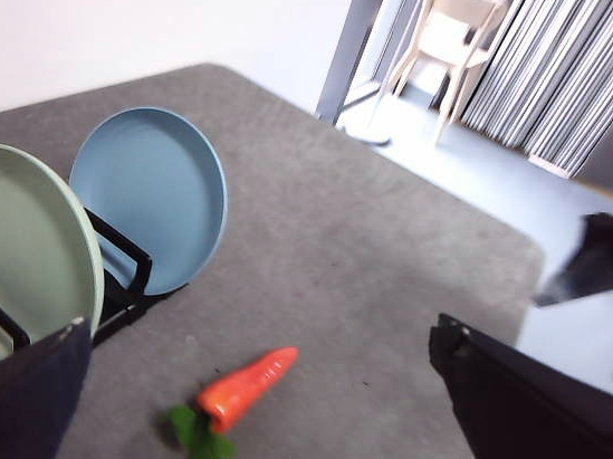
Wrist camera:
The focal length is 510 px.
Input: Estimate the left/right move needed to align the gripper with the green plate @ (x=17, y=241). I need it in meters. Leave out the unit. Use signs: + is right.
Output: -0.228
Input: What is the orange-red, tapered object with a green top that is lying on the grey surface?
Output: A carrot.
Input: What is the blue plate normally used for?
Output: It is normally used for holding or serving food.
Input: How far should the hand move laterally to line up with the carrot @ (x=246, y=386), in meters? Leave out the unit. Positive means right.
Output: -0.017
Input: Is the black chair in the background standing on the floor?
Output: The chair in the background is standing on the floor, but it is a light wood colour rather than black.
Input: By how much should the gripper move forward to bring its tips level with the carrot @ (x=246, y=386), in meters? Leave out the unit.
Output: 0.289
